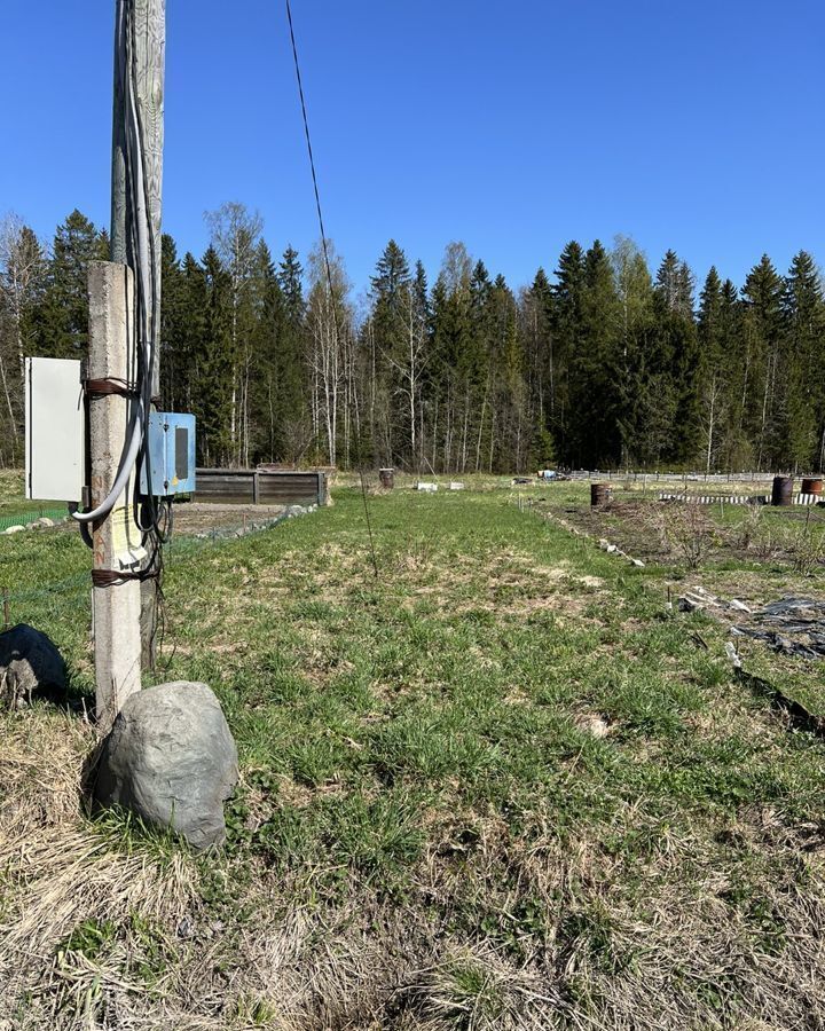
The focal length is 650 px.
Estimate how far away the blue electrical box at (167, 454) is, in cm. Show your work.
Edges: (165, 412), (165, 498)
Actual size ~ 40.1 cm
Size in the image = 498 - 412 = 86 px
Distance = focal length * actual size / size in the image = 650 * 40.1 / 86 = 303.1 cm
